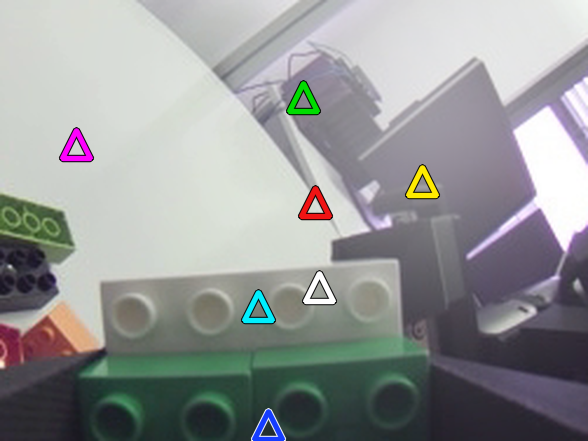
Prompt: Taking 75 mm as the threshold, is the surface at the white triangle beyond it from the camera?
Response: yes

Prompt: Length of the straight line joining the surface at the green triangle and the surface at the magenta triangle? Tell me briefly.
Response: roughly 1201 mm

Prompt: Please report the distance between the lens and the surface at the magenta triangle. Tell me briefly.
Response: 433 mm from the camera.

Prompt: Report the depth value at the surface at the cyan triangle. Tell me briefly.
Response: Close to 111 mm.

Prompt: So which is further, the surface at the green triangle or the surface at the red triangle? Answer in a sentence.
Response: I'd go with the surface at the green triangle.

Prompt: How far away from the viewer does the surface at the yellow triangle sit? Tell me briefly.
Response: Somewhere near 1532 mm.

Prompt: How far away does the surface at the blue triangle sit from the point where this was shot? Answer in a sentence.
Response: The surface at the blue triangle sits about 97 mm away.

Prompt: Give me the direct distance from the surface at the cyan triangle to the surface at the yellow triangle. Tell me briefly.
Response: Somewhere around 1478 mm.

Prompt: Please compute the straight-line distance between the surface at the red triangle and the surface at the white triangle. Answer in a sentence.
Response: That's roughly 1009 mm.

